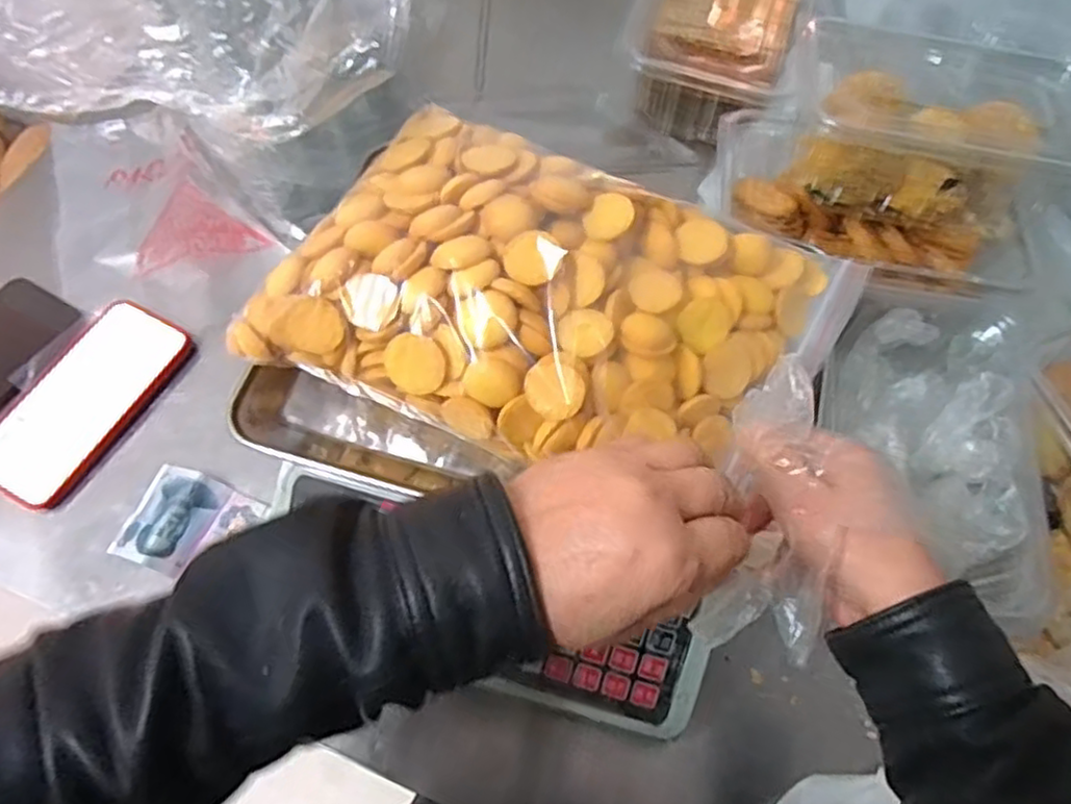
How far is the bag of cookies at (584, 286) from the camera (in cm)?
37.8
